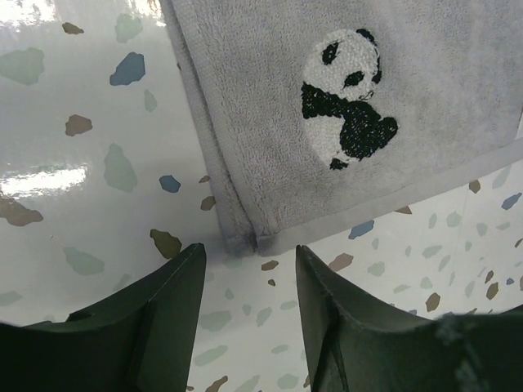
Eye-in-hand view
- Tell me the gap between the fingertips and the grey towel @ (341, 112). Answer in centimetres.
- My estimate: 8.4 centimeters.
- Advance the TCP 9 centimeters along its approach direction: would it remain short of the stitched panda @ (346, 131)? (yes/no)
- No.
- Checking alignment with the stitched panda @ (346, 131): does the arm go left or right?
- Going by the photo, right.
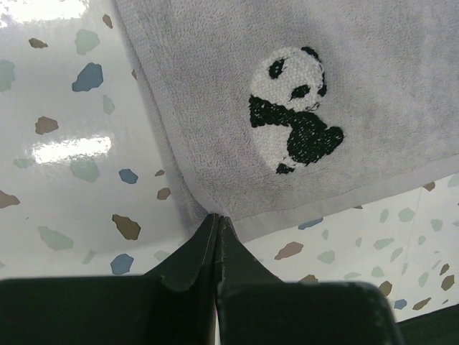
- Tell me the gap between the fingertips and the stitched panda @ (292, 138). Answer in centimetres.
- My estimate: 5.9 centimeters.
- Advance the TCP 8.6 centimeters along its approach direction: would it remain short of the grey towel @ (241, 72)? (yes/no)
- No.
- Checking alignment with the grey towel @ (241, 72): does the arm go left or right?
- Going by the photo, right.
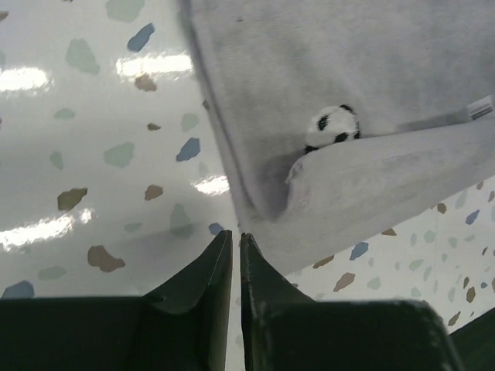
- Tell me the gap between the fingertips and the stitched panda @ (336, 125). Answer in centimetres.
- My estimate: 9.4 centimeters.
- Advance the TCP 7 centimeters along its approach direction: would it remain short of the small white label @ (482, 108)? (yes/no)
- Yes.
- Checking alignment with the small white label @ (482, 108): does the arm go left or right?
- Going by the photo, right.
